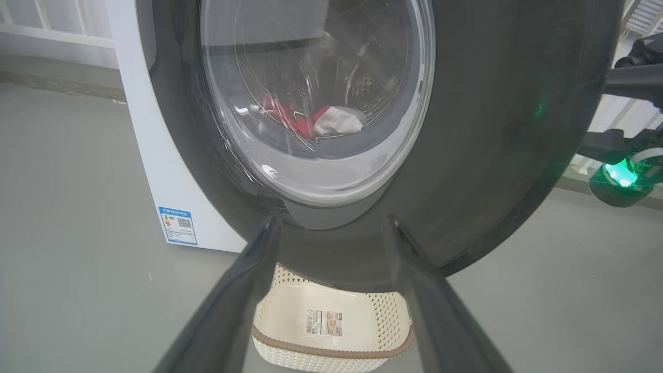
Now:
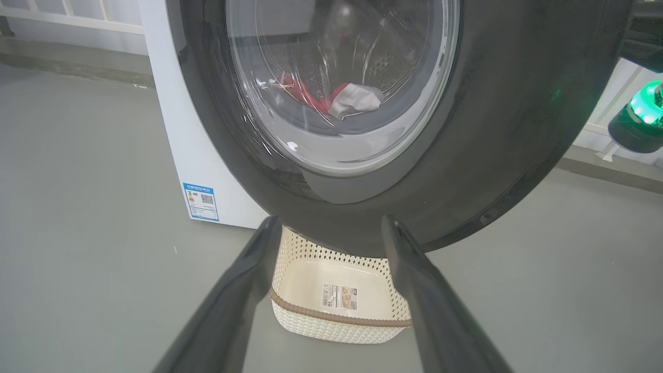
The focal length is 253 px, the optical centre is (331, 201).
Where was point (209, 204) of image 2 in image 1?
[187, 228]
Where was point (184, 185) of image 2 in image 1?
[160, 209]
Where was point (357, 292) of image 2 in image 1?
[342, 317]
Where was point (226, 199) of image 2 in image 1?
[204, 223]
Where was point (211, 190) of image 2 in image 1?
[189, 214]
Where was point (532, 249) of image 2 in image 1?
[514, 265]
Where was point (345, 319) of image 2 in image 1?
[329, 353]
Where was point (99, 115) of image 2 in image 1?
[74, 132]
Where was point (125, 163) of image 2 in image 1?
[98, 184]
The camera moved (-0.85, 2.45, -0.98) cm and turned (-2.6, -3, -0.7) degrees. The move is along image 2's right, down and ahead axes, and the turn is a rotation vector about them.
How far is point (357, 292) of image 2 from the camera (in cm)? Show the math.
Same point in image 1: (342, 317)
Lens distortion: small
With the camera's turn undone = (342, 317) rotated by (2.6, 3, 0.7) degrees = (354, 304)
Parallax in y = 304 − 292 = 12 px
Pixels from centre = 304 − 201 = 103 px
Depth = (focal length × move down − pixels from centre × move ahead) / parallax = (253 × 2.45 − 103 × (-0.98)) / 12 = (619.85 − (-100.94)) / 12 = 720.79 / 12 = 60.1 cm
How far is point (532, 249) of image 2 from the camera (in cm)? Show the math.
Same point in image 1: (514, 265)
Lens distortion: small
With the camera's turn undone = (514, 265) rotated by (2.6, 3, 0.7) degrees = (532, 258)
Parallax in y = 258 − 249 = 9 px, too small to triangulate
Estimated depth ≈ 83.2 cm
